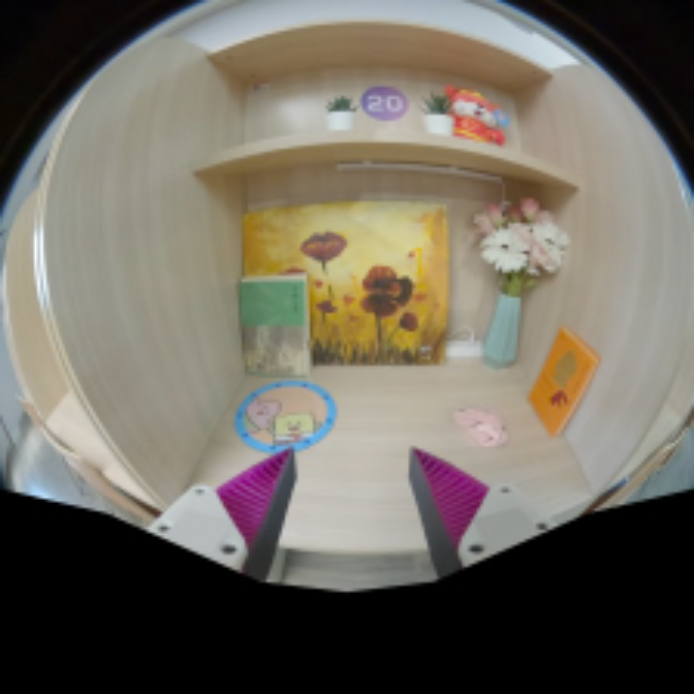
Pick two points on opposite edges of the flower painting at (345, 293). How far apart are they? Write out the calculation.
Actual size ≈ 39.2 cm
Edge pixels: (345, 202), (345, 364)
Size in the image = 364 − 202 = 162 px
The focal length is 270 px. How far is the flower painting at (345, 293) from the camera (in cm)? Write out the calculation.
Depth = focal length × actual size ÷ size in the image = 270 × 39.2 ÷ 162 = 65.3 cm
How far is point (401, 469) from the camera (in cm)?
41.5
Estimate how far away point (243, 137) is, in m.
0.496
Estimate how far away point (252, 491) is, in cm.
10.2
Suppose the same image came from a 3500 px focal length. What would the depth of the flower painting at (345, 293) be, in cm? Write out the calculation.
Depth = focal length × actual size ÷ size in the image = 3500 × 39.2 ÷ 162 = 846.9 cm
